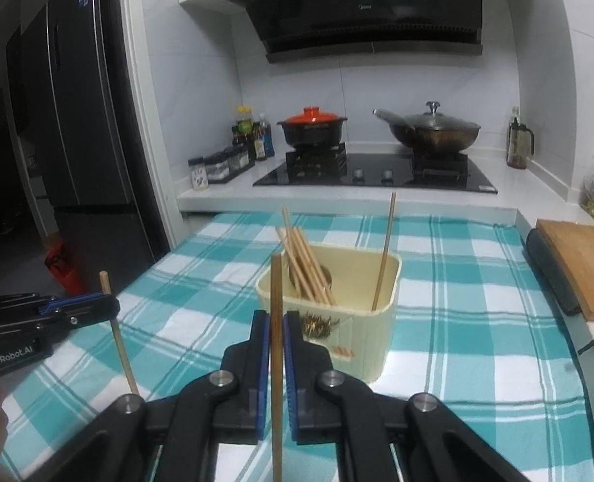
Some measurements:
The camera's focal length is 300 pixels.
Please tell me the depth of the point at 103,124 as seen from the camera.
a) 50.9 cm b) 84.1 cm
b
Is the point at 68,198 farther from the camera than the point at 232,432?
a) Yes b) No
a
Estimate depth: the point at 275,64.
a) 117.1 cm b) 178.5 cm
a
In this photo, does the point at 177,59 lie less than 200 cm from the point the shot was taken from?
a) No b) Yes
b
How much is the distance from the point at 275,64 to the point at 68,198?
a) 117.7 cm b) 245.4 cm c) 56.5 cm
a
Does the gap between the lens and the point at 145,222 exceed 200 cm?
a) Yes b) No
b
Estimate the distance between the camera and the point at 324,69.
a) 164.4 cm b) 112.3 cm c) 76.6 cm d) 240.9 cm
b
